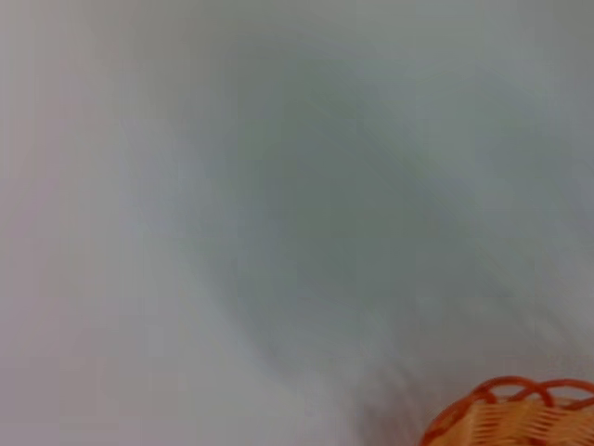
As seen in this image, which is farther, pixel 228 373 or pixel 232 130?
pixel 232 130

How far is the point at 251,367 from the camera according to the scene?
0.871 ft

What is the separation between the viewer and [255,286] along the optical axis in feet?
0.92

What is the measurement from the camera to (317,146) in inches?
12.43

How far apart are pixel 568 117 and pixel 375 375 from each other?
0.703 ft

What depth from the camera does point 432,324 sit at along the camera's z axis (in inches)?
11.51

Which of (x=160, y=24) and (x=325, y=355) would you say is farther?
(x=160, y=24)

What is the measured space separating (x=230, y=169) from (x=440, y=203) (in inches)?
4.69

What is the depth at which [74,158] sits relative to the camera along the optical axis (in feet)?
0.93

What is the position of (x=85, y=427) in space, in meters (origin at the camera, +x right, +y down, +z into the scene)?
(-0.087, 0.086, 0.242)

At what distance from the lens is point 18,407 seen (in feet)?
0.78

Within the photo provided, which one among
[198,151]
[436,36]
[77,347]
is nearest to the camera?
[77,347]

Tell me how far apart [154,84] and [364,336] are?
0.569 ft

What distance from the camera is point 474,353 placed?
0.29 m

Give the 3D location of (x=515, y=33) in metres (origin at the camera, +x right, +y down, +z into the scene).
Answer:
(0.149, -0.127, 0.380)

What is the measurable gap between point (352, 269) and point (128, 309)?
112 mm

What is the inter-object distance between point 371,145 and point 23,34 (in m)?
0.20

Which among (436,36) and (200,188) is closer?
(200,188)

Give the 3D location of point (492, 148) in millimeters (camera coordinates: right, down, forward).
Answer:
(121, -46, 341)

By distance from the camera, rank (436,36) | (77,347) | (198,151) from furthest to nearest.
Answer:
1. (436,36)
2. (198,151)
3. (77,347)

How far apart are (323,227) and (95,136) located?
0.13 metres

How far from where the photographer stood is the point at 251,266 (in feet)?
0.93

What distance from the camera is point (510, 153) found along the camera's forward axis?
1.125 feet
